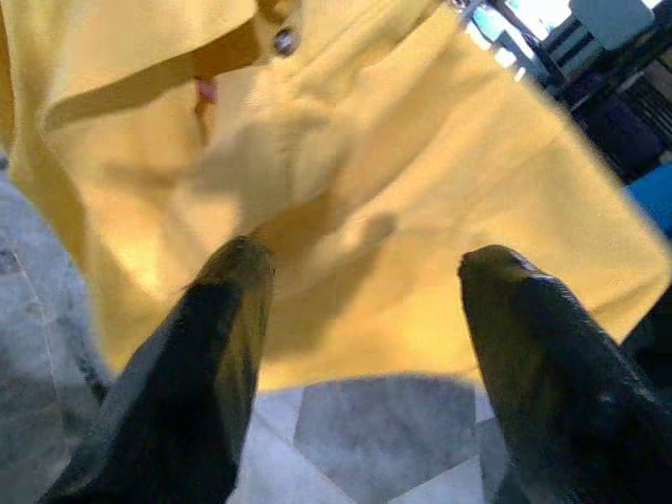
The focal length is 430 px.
Relative to the camera, is point (375, 474) farther off than point (191, 320)?
Answer: yes
From this vantage point, how far off is point (324, 411), in m?
Answer: 0.912
Compute the depth of point (267, 289) in camera coordinates. Answer in m.
Answer: 0.097
